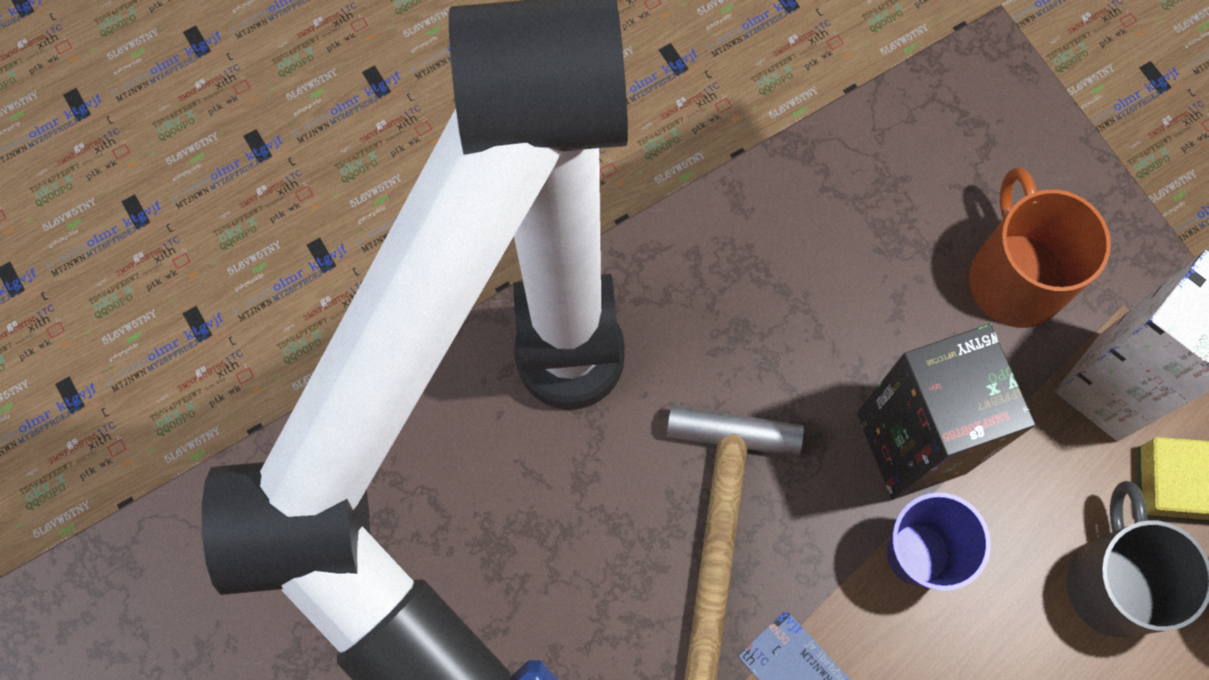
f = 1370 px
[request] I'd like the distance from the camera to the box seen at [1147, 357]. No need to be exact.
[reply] 100 cm
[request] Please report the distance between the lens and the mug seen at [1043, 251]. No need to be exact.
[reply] 119 cm
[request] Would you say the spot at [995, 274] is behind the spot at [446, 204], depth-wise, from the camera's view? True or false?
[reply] true
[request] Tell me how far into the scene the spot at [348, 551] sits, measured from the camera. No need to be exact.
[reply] 71 cm
